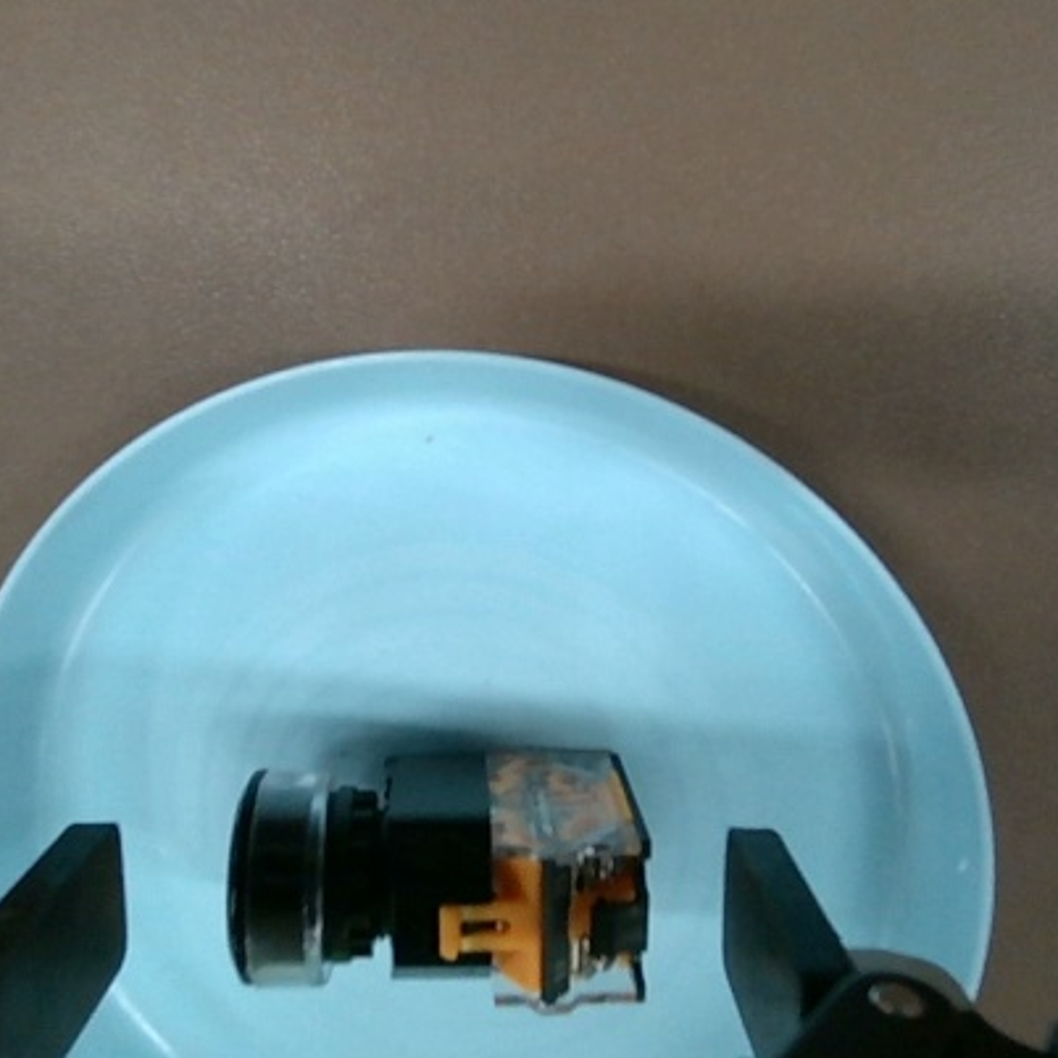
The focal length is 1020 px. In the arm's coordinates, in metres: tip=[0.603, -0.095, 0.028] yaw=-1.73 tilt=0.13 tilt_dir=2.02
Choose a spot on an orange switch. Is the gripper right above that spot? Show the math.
Orange switch: pixel (438, 877)
Where the gripper would land: (423, 883)
Offset right in the picture ≈ 0.003 m
Offset up in the picture ≈ 0.004 m
Picture right, in the arm's axes = (cos(yaw), sin(yaw)) = (cos(-1.73), sin(-1.73)) = (-0.159, -0.987)
Picture up, in the arm's axes = (-sin(yaw), cos(yaw)) = (0.987, -0.159)
Move = offset right * picture right + offset up * picture up = 0.003 * (-0.159, -0.987) + 0.004 * (0.987, -0.159) = (0.003, -0.004) m
Target = tip + move = (0.603, -0.095) + (0.003, -0.004) = (0.606, -0.099) m
Length of the move = sqrt(0.003^2 + (-0.004)^2) = 0.005 m
Lined up (within 0.02 m)? 0.005 < 0.02, so yes
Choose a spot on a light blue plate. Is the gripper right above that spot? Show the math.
Light blue plate: pixel (427, 538)
Where the gripper would land: (423, 883)
Offset right in the picture ≈ -0.002 m
Offset up in the picture ≈ 0.051 m
Picture right, in the arm's axes = (cos(yaw), sin(yaw)) = (cos(-1.73), sin(-1.73)) = (-0.159, -0.987)
Picture up, in the arm's axes = (-sin(yaw), cos(yaw)) = (0.987, -0.159)
Move = offset right * picture right + offset up * picture up = -0.002 * (-0.159, -0.987) + 0.051 * (0.987, -0.159) = (0.051, -0.006) m
Target = tip + move = (0.603, -0.095) + (0.051, -0.006) = (0.654, -0.101) m
Length of the move = sqrt(0.051^2 + (-0.006)^2) = 0.051 m
Lined up (within 0.02 m)? 0.051 >= 0.02, so no
